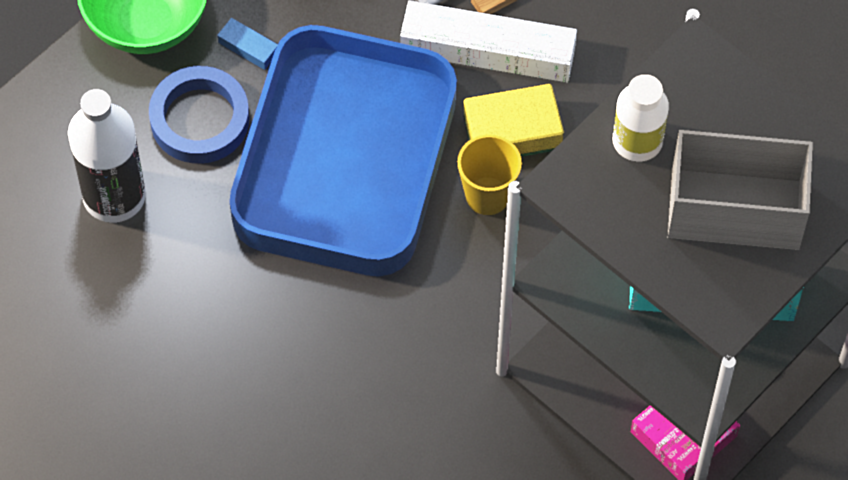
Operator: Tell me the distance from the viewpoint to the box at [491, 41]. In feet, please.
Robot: 10.2
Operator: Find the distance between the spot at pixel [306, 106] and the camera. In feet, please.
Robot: 10.2
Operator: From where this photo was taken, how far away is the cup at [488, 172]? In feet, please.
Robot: 10.1
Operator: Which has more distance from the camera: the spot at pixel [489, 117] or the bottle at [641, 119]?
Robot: spot at pixel [489, 117]
